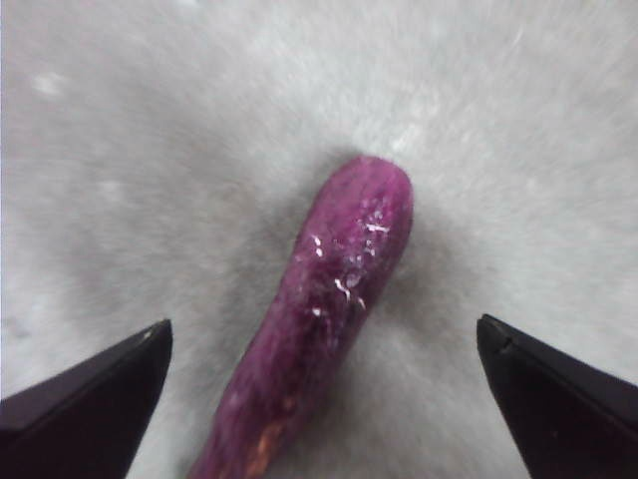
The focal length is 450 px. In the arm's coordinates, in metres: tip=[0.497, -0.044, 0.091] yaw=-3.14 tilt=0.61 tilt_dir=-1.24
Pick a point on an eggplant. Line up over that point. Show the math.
Eggplant: pixel (334, 310)
Where the gripper would land: (351, 333)
Error right in the image ≈ -0.005 m
Error up in the image ≈ 0.008 m
Image right, in the arm's axes = (cos(yaw), sin(yaw)) = (cos(-3.14), sin(-3.14)) = (-1.000, -0.002)
Image up, in the arm's axes = (-sin(yaw), cos(yaw)) = (0.002, -1.000)
Move = error right * image right + error up * image up = -0.005 * (-1.000, -0.002) + 0.008 * (0.002, -1.000) = (0.005, -0.008) m
Target = tip + move = (0.497, -0.044) + (0.005, -0.008) = (0.502, -0.052) m
Distance to move = sqrt(0.005^2 + (-0.008)^2) = 0.009 m
Lined up before the move (within 0.02 m)? 0.009 < 0.02, so yes
